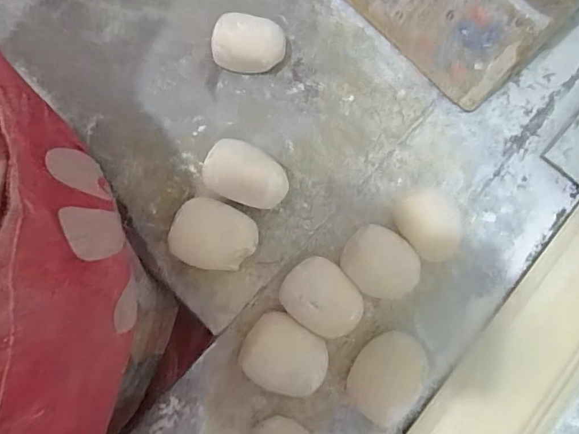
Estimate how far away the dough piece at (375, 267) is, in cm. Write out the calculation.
Edge pixels: (352, 235), (410, 293)
Physical size ≈ 6.7 cm
Apparent size = √((410 − 352)² + (293 − 235)²) = 82 px
Focal length ≈ 460 px
Depth = focal length × physical size ÷ apparent size = 460 × 6.7 ÷ 82 = 37.6 cm
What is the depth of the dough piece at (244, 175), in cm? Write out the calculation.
Edge pixels: (203, 160), (288, 190)
Physical size ≈ 7.7 cm
Apparent size = √((288 − 203)² + (190 − 160)²) = 90 px
Depth = focal length × physical size ÷ apparent size = 460 × 7.7 ÷ 90 = 39.4 cm
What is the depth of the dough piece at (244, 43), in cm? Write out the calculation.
Edge pixels: (210, 43), (286, 43)
Physical size ≈ 7.2 cm
Apparent size = 286 − 210 = 76 px
Depth = focal length × physical size ÷ apparent size = 460 × 7.2 ÷ 76 = 43.6 cm
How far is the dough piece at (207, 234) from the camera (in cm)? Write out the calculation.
Edge pixels: (167, 235), (258, 235)
Physical size ≈ 7.5 cm
Apparent size = 258 − 167 = 91 px
Depth = focal length × physical size ÷ apparent size = 460 × 7.5 ÷ 91 = 37.9 cm
